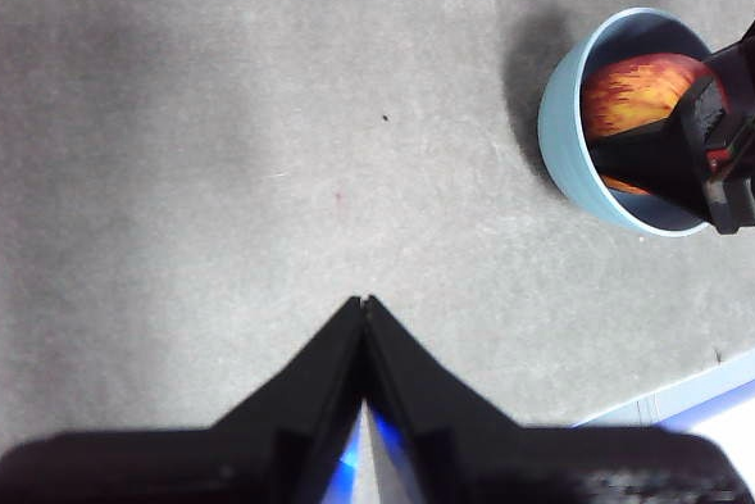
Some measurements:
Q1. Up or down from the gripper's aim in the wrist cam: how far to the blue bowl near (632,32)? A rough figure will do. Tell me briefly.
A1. 4 cm up in the wrist view.

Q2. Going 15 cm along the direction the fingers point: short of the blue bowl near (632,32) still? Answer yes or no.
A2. Yes

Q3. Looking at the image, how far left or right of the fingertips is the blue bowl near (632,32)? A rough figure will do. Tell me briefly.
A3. That's 15 cm right.

